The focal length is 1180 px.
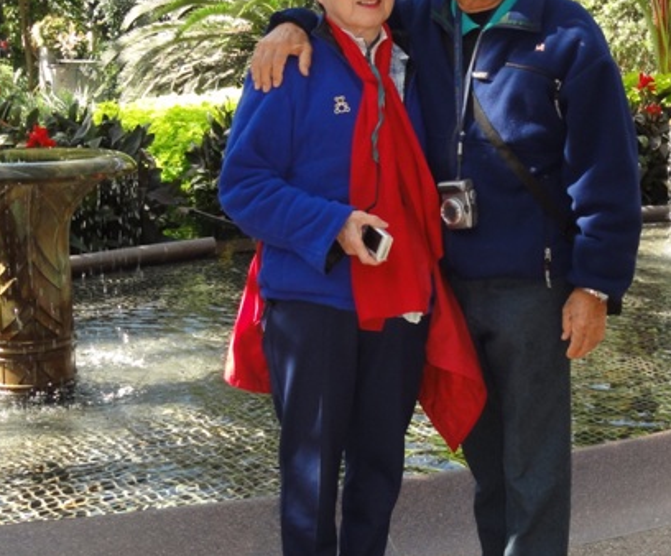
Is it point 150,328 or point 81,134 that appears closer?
point 150,328

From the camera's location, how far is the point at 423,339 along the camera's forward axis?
2.69 m

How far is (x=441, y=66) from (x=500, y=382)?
718mm

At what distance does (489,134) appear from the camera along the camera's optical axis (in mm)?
2509

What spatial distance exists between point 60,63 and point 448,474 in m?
20.6

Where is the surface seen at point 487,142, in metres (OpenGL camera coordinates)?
(0.33, 0.29, -2.52)

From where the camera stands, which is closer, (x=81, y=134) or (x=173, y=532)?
(x=173, y=532)

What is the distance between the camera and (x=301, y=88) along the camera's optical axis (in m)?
2.57

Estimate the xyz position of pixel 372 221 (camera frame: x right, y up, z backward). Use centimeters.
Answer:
(8, 12, -245)

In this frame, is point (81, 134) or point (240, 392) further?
point (81, 134)

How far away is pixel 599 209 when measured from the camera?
2.44m

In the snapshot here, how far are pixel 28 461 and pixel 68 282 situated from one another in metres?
1.03

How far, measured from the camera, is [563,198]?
8.37 feet

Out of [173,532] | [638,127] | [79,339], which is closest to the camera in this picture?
[173,532]

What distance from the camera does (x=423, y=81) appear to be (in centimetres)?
265

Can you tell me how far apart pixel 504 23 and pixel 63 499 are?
7.02ft

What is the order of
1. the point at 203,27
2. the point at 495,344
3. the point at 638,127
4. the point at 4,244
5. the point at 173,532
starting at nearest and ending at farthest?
the point at 495,344, the point at 173,532, the point at 4,244, the point at 638,127, the point at 203,27

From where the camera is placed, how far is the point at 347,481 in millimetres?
2812

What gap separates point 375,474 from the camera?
2.78m

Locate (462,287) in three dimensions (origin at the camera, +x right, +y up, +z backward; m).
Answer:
(0.29, -0.02, -2.64)

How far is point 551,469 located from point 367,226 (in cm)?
68

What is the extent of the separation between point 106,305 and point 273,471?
2906 millimetres

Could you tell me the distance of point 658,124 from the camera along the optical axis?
10.2 metres
